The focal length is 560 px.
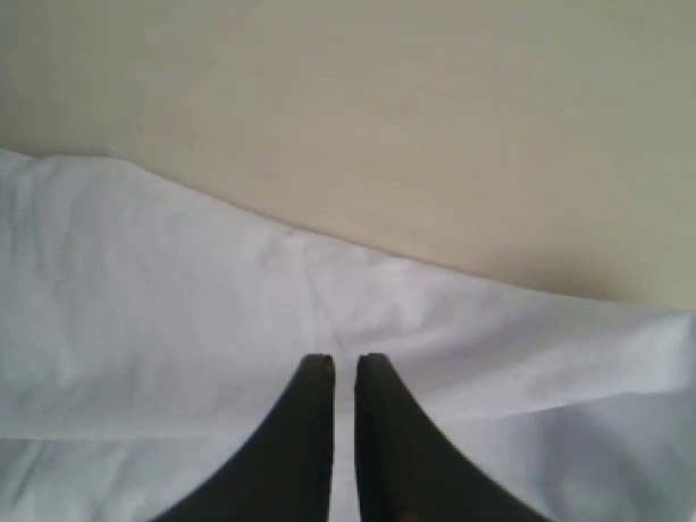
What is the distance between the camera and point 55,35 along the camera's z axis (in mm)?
293

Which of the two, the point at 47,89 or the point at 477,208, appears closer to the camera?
the point at 477,208

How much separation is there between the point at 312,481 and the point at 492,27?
220 mm

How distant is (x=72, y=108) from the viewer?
0.291m

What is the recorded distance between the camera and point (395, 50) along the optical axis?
249 millimetres

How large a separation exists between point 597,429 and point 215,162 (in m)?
0.205

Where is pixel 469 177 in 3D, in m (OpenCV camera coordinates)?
(0.052, -0.036, 0.241)

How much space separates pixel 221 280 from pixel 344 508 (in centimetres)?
11.7

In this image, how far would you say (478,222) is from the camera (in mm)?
240

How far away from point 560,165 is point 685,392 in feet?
0.327

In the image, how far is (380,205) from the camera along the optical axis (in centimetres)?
25.1

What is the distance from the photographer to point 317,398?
0.096 meters

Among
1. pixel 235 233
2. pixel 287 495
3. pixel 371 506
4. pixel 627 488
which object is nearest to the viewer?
pixel 287 495

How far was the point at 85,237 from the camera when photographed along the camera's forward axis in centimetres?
28.9

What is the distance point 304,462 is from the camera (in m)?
0.078

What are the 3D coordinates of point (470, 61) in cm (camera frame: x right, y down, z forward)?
(5.3, -8.6, 24.1)

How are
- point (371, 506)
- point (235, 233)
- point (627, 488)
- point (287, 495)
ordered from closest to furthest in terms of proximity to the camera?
point (287, 495), point (371, 506), point (627, 488), point (235, 233)

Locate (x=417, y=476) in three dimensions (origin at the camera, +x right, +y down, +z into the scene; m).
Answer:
(0.009, 0.028, 0.074)

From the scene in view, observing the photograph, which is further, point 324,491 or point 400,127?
point 400,127

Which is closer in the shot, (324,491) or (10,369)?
(324,491)

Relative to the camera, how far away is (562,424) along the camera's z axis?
23.1cm

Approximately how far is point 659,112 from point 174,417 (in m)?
0.252
